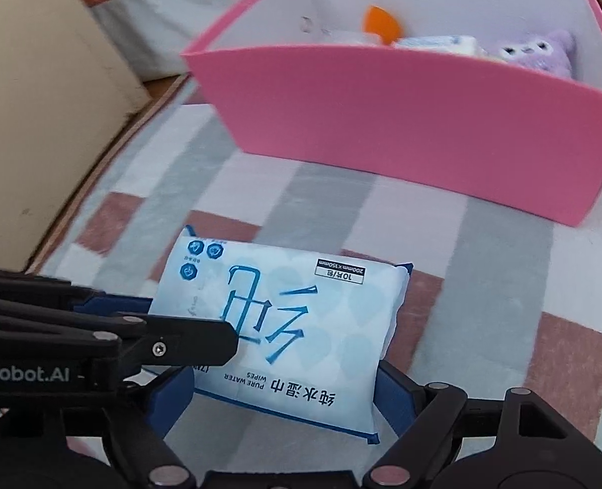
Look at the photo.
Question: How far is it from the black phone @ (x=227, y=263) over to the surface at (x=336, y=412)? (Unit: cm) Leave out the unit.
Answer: Not in the image

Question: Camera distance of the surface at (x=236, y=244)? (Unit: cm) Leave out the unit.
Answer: 15.4

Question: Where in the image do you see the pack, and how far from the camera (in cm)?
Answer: (x=284, y=317), 14.0 centimeters

